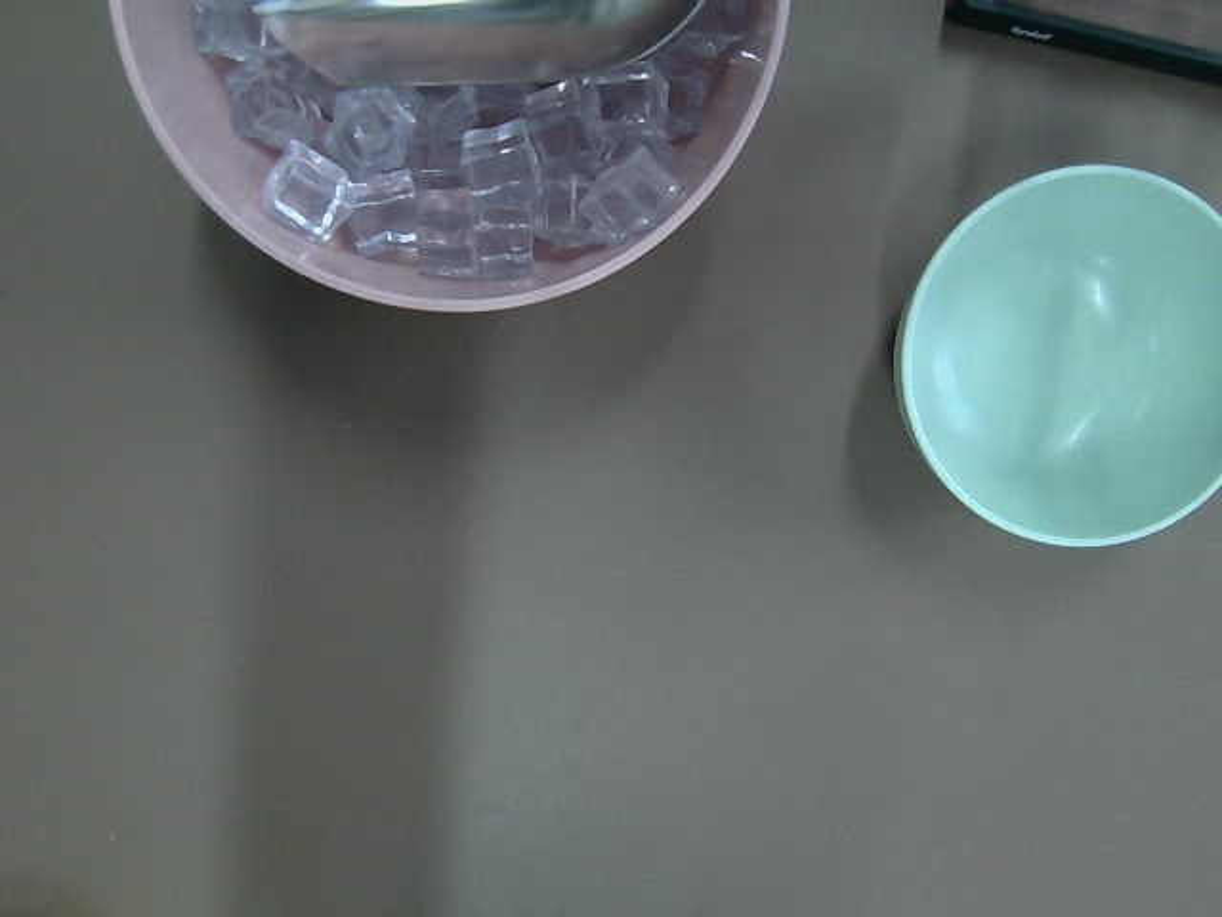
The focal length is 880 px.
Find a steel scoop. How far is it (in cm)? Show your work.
Location: (363, 42)
Edges: (281, 42), (663, 42)
Span in pixels = 663 - 281 = 382 px
Physical span ≈ 11.8 cm
Distance from the camera = focal length × physical span / span in pixels = 880 × 11.8 / 382 = 27.2 cm
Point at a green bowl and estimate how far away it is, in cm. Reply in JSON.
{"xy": [1058, 344], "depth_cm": 36.1}
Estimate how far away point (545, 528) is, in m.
0.367
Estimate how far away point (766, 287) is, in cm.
36.2
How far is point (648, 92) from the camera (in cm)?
29.0
